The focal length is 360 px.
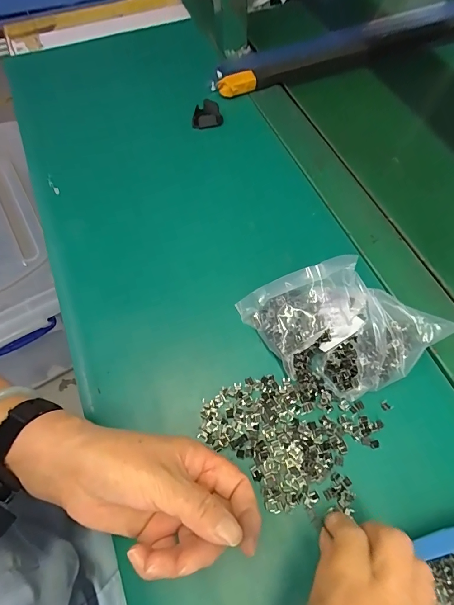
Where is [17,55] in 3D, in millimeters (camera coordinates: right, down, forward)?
(-324, -381, 549)

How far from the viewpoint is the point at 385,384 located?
302 mm

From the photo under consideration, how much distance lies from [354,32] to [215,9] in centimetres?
21.8

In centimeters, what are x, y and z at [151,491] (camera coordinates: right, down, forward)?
(-4.5, 11.2, 21.0)

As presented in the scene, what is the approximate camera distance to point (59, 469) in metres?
0.223

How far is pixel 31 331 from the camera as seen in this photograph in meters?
0.754

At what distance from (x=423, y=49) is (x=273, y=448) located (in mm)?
619

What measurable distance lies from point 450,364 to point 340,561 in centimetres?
19.6

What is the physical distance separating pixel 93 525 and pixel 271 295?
8.58 inches

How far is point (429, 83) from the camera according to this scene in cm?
62.8

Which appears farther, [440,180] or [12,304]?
[12,304]

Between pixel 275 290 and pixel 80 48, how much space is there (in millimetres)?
524

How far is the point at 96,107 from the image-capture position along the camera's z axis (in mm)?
722

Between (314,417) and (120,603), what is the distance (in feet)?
0.814

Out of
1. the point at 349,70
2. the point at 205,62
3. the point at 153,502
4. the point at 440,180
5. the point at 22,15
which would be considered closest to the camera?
the point at 153,502

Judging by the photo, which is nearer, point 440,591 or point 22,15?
point 440,591

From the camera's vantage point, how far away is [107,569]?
33.3cm

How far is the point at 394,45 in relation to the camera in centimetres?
51.5

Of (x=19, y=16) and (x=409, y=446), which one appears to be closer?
(x=409, y=446)

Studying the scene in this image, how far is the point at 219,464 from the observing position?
242 mm

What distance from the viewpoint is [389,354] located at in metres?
0.302

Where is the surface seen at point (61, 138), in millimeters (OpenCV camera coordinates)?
(-380, -376, 816)

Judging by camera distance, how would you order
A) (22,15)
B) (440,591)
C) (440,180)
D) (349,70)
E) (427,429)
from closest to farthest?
(440,591)
(427,429)
(440,180)
(349,70)
(22,15)
